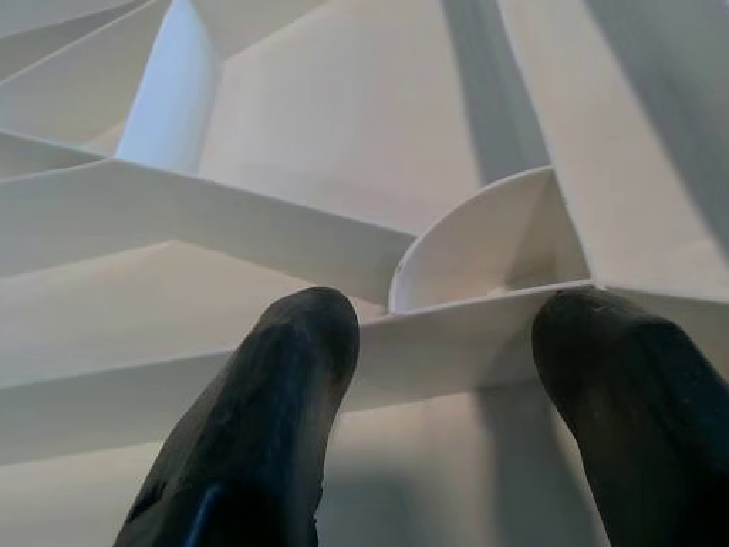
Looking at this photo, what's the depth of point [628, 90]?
15 centimetres

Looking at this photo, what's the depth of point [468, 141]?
15 centimetres

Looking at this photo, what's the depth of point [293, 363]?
7 centimetres

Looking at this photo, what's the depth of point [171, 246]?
17 centimetres

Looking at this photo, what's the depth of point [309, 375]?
7 centimetres

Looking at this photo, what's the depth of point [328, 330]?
9 centimetres

